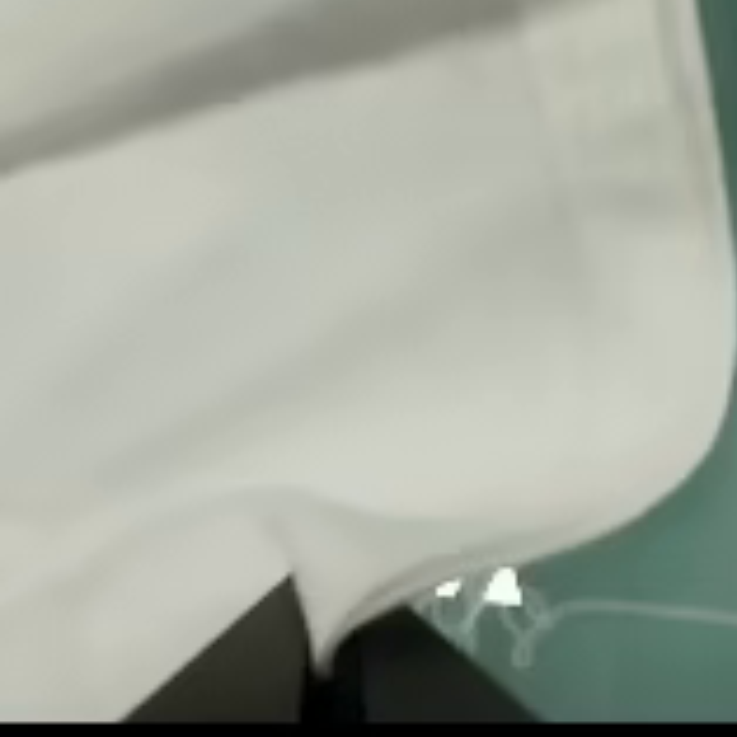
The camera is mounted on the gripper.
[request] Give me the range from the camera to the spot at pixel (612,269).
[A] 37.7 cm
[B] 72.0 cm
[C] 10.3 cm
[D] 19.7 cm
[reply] [D]
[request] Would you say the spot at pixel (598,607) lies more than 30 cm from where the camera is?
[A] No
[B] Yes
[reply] [A]
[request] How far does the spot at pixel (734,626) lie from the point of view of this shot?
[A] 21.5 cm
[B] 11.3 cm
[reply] [A]
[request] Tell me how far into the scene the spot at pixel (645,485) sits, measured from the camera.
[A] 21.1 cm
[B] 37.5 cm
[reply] [A]
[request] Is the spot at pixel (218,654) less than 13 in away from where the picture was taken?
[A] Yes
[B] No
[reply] [A]
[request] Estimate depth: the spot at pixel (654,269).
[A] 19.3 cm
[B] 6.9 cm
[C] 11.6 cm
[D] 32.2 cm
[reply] [A]
